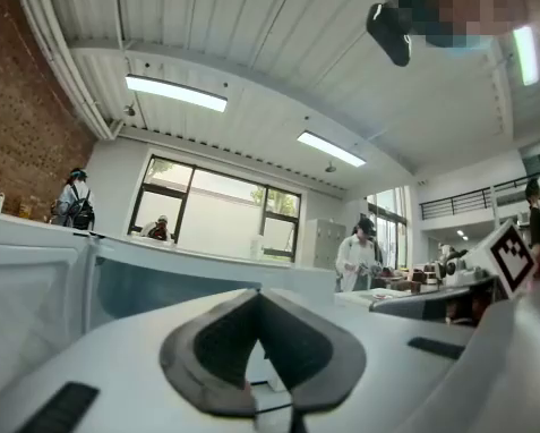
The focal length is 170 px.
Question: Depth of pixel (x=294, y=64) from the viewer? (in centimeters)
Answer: Roughly 129.7 cm.

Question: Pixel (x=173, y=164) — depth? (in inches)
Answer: 110.9 in, roughly.

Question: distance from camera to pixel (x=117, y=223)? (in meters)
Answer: 2.159 m.

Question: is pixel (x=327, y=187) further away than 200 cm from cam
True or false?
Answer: True

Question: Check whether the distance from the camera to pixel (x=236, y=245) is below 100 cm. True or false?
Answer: False

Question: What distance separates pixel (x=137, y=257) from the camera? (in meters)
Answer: Somewhere near 0.181 m.

